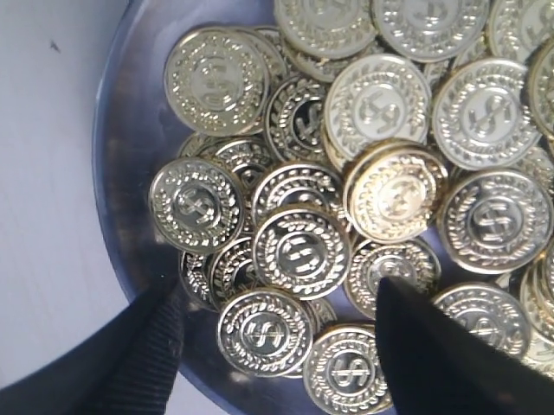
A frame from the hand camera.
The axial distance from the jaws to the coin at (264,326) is 25 mm.
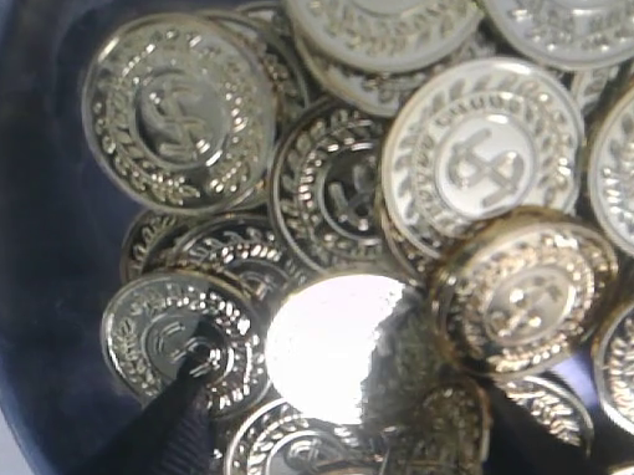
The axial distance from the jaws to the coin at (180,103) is 8 mm.
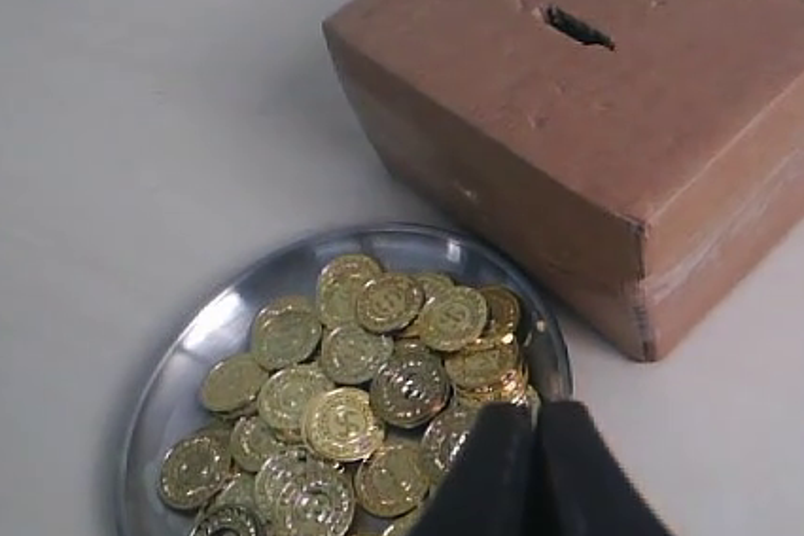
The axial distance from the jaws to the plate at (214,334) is 306 mm.
